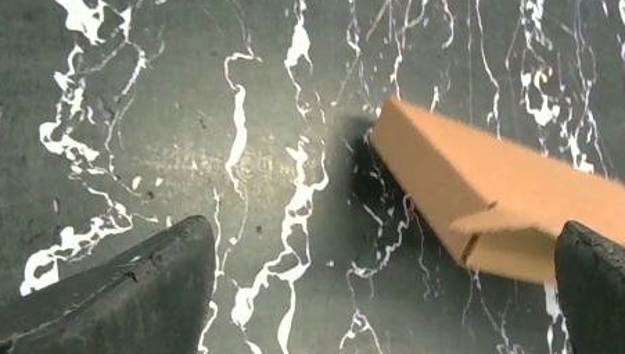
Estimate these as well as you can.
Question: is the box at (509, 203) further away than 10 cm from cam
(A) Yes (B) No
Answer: (A) Yes

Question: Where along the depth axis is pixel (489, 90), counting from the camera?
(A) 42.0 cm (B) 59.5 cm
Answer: (A) 42.0 cm

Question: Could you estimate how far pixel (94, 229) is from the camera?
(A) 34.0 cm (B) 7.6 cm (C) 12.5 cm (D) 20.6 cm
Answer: (A) 34.0 cm

